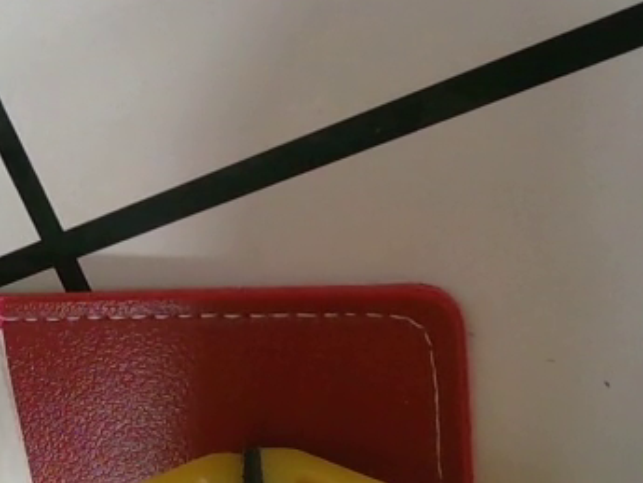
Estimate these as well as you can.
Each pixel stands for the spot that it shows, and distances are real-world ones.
(1) Please determine how far apart the spot at pixel [588, 90] and the spot at pixel [601, 49] are. Answer in a sentence.
Solution: It's about 0.4 cm.
(2) Work out whether the spot at pixel [90, 304] or the spot at pixel [601, 49] is the more distant one. Answer in a sentence.
Solution: The spot at pixel [90, 304], it's more distant.
(3) How far off is the spot at pixel [414, 465] from whoever took this picture? Answer in a sentence.
Solution: It's about 9.3 cm away.
